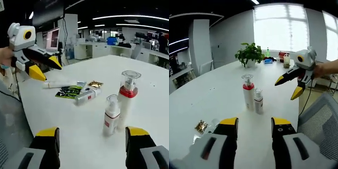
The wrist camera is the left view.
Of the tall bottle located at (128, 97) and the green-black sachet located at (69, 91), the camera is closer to the tall bottle.
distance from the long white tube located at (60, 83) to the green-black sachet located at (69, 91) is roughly 8 cm
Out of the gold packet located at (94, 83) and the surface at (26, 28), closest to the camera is the surface at (26, 28).
